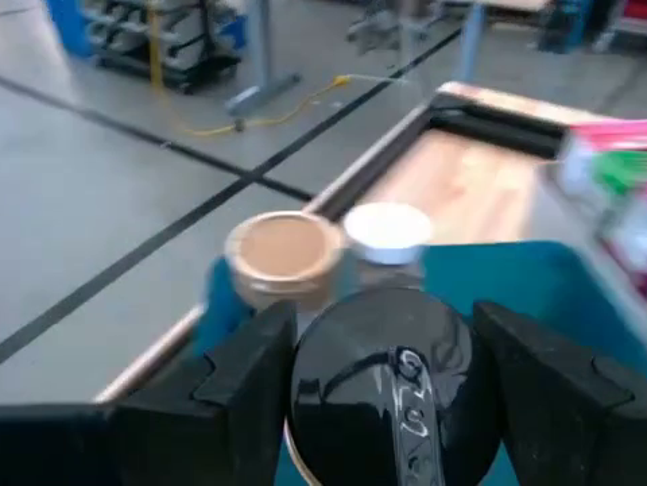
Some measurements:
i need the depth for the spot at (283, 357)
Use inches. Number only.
3.6

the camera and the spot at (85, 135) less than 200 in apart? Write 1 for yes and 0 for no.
1

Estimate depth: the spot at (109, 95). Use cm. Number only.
273.3

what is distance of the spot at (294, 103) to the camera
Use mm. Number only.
2702

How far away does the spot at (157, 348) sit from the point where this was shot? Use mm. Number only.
303

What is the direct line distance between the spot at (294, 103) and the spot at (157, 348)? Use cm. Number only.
257.4

